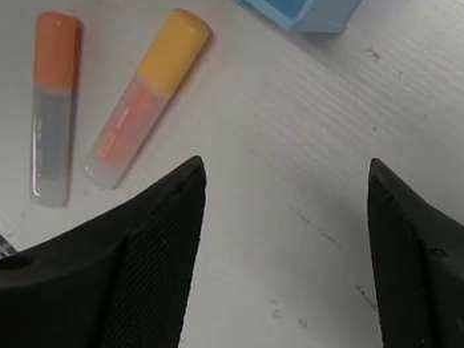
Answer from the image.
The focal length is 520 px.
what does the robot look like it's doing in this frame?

It looks like a tabletop pick-up task, probably collecting the marker-like sticks, though the frame alone doesn't confirm it.

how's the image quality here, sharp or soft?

It's fairly soft and low-res, with dim, muted lighting.

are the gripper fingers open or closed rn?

open

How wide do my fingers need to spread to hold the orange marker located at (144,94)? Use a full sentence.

The span of the orange marker located at (144,94) from edge to edge is 2.4 cm.

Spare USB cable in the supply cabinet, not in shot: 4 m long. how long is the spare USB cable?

The spare USB cable is 4 m long.

